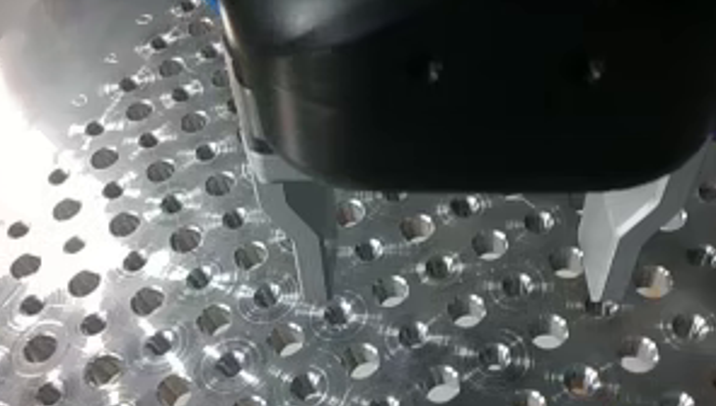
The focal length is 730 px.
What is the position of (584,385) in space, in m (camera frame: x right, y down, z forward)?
(0.050, 0.041, 0.159)

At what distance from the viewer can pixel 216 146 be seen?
8.88 inches

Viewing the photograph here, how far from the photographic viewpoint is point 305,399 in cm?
17.0

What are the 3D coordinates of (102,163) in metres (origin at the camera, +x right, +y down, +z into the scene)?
(-0.077, -0.012, 0.229)

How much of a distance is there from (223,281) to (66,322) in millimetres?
42

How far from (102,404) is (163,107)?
0.099 meters

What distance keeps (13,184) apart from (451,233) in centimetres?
13.5

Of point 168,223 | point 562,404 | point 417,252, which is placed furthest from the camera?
point 168,223

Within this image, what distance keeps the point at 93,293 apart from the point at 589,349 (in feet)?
0.422

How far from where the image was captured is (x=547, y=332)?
169 mm

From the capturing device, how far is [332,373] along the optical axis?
173 mm

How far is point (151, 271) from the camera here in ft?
0.660

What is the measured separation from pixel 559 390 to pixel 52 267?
14.0cm

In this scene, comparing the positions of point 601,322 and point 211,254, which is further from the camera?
point 211,254

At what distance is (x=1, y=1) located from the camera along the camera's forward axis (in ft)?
0.977

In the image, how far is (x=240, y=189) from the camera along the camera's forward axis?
21.3cm

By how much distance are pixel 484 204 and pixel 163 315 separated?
0.089 m

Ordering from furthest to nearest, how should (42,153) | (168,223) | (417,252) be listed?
(42,153) > (168,223) > (417,252)

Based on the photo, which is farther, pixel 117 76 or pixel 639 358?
pixel 117 76

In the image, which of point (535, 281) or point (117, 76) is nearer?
point (535, 281)

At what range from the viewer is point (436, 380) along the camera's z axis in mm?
166

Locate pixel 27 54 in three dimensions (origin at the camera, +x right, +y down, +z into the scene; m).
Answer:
(-0.114, -0.051, 0.269)

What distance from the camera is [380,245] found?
7.59 inches
